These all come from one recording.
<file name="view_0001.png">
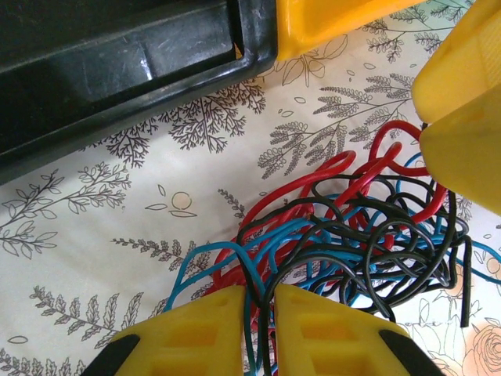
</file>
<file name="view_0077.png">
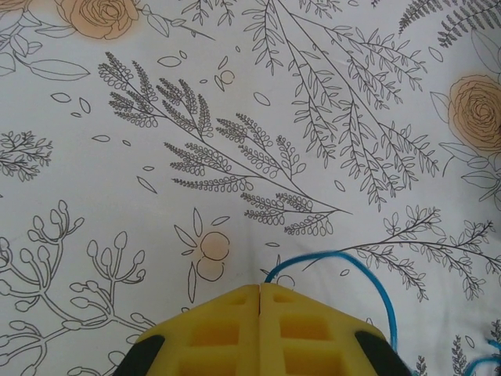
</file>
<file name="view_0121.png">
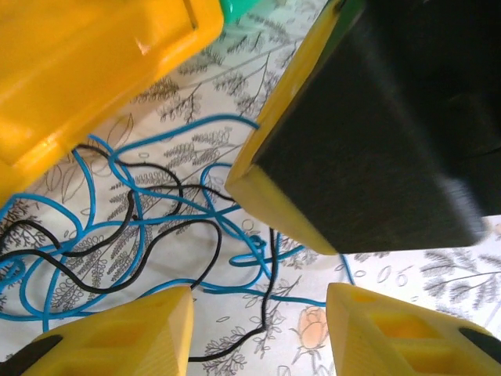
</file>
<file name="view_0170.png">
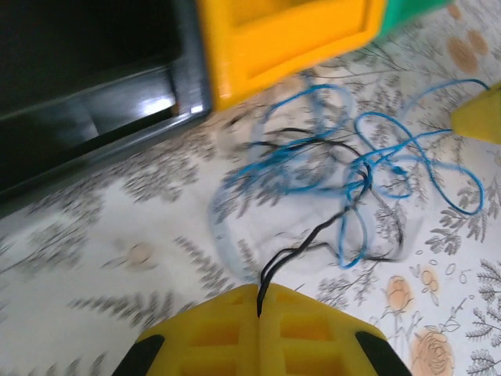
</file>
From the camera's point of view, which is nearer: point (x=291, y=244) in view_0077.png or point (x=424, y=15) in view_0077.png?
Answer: point (x=291, y=244) in view_0077.png
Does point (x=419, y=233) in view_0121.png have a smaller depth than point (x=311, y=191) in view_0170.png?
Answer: Yep
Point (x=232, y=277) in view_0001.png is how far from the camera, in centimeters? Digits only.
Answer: 11.1
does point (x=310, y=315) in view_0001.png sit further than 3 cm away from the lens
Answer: Yep
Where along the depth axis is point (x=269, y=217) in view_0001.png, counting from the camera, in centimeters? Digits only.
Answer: 12.0
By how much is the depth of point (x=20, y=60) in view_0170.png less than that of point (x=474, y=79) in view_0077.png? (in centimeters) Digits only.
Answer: 2.4
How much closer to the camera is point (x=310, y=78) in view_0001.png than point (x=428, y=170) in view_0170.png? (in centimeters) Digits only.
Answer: 6.0
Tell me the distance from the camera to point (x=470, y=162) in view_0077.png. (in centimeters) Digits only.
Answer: 13.6
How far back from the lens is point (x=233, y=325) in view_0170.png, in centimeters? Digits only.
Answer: 7.1
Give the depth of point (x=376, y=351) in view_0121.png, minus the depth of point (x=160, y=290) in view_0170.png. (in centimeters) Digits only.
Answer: -6.2
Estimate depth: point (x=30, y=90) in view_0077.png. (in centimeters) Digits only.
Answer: 11.0
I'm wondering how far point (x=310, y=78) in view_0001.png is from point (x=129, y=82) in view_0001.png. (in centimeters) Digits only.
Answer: 9.0
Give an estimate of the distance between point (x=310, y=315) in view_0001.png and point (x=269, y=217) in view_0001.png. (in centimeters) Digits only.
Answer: 5.3
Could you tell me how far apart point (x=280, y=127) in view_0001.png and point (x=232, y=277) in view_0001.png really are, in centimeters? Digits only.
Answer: 6.8
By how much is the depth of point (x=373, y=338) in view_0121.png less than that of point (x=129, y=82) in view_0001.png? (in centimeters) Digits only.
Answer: 2.6
